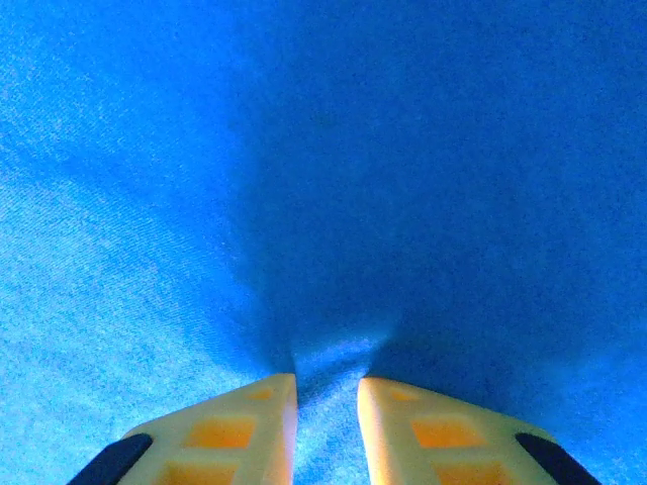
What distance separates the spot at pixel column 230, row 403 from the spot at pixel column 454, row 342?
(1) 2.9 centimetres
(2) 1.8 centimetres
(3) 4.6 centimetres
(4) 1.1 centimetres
3
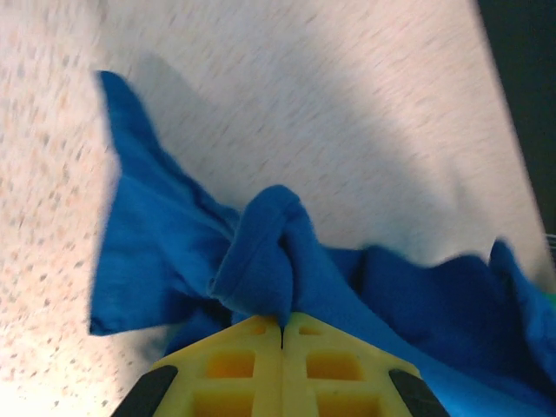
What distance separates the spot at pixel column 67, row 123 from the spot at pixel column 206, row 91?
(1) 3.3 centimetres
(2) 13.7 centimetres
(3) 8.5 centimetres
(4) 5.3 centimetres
3
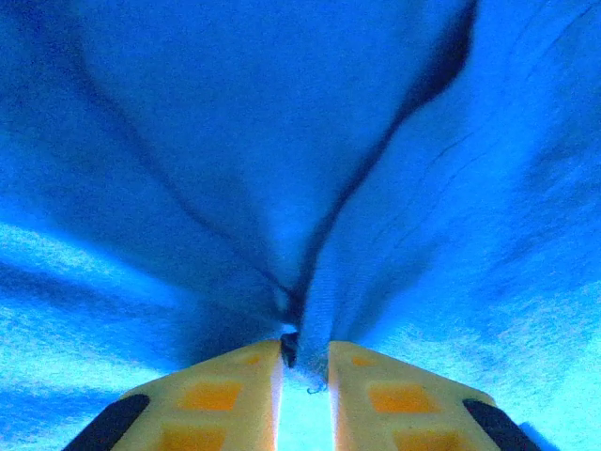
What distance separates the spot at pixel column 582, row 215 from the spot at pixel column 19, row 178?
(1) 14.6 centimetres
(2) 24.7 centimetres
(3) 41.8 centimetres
1
